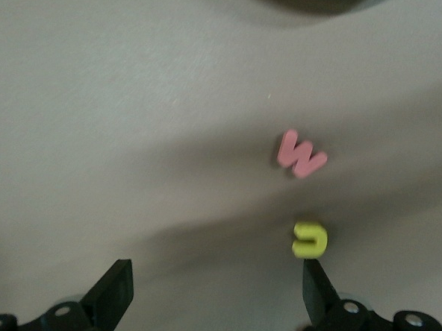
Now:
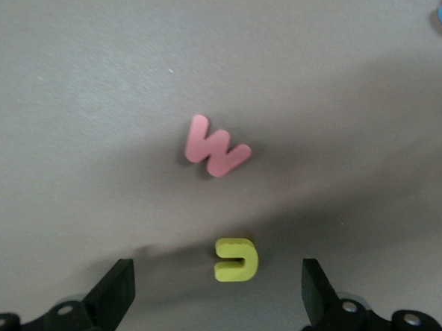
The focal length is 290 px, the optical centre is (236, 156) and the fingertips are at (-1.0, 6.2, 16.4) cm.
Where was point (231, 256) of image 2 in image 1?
[306, 238]
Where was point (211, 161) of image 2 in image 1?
[297, 165]
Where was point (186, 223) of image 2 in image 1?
[273, 211]
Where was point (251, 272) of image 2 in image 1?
[321, 250]
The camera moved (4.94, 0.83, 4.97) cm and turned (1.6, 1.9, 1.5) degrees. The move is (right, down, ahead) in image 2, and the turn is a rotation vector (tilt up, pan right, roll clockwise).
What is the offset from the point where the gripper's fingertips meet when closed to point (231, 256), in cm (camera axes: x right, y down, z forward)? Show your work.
Match in image 1: (306, 238)
Lens distortion: small
Without the rotation = (306, 238) rotated by (-1.6, -1.9, -1.5) degrees = (299, 244)
Parallax in x = 299 - 231 = 68 px
Pixels from centre = 299 - 236 = 63 px
Depth = (focal length · move right - pixels from centre · move ahead) / parallax = (290 · 4.94 - 63 · 4.97) / 68 = (1432.6 - 313.11) / 68 = 1119.49 / 68 = 16.5 cm
Right of the camera = (x - centre x) · depth / focal length = (231 - 236) · 16.5 / 290 = -0.3 cm
Down from the camera = (y - centre y) · depth / focal length = (256 - 156) · 16.5 / 290 = 5.7 cm
From the fingertips = (right, down, depth) - fingertips = (-0.3, 5.7, 16.5) - (-1.0, 6.2, 16.4) = (0.7, -0.5, 0.1) cm
Between the fingers? yes
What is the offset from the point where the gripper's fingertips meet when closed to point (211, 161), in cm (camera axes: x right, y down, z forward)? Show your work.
Match in image 1: (297, 165)
Lens distortion: small
Without the rotation = (297, 165) rotated by (-1.6, -1.9, -1.5) degrees = (287, 172)
Parallax in x = 287 - 211 = 76 px
Pixels from centre = 287 - 236 = 51 px
Depth = (focal length · move right - pixels from centre · move ahead) / parallax = (290 · 4.94 - 51 · 4.97) / 76 = (1432.6 - 253.47) / 76 = 1179.13 / 76 = 15.5 cm
Right of the camera = (x - centre x) · depth / focal length = (211 - 236) · 15.5 / 290 = -1.3 cm
Down from the camera = (y - centre y) · depth / focal length = (161 - 156) · 15.5 / 290 = 0.3 cm
From the fingertips = (right, down, depth) - fingertips = (-1.3, 0.3, 15.5) - (-1.0, 6.2, 16.4) = (-0.3, -5.9, -0.9) cm
Between the fingers? no
